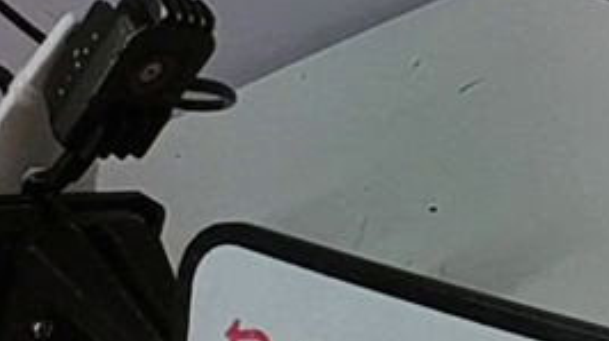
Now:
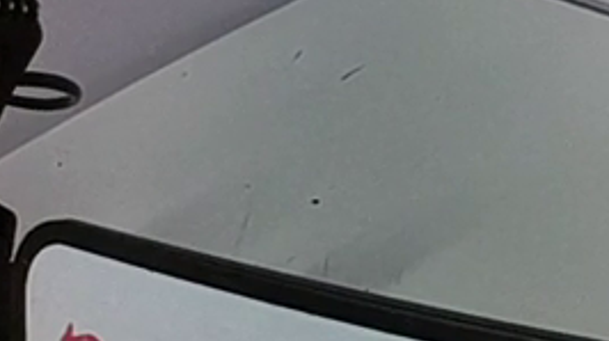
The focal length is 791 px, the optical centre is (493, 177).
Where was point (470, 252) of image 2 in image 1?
[581, 267]
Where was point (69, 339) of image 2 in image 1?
[235, 333]
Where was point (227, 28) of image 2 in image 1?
[345, 34]
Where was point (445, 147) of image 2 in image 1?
[559, 164]
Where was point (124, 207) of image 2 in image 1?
[243, 202]
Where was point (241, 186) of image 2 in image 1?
[359, 190]
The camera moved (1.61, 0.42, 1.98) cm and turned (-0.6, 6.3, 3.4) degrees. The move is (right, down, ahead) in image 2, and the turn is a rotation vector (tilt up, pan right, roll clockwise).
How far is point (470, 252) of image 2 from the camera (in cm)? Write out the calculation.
In image 1: (581, 267)
Lens distortion: small
With the camera's turn undone = (581, 267) rotated by (0.6, -6.3, -3.4) degrees = (499, 255)
Parallax in x = 499 - 470 = 29 px
Pixels from centre = 499 - 493 = 6 px
Depth = (focal length · move right - pixels from centre · move ahead) / parallax = (791 · 1.61 - 6 · 1.98) / 29 = (1273.51 - 11.88) / 29 = 1261.63 / 29 = 43.5 cm
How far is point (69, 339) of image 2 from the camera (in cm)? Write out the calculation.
In image 1: (235, 333)
Lens distortion: too large to triangulate
Depth by eye ≈ 16.7 cm
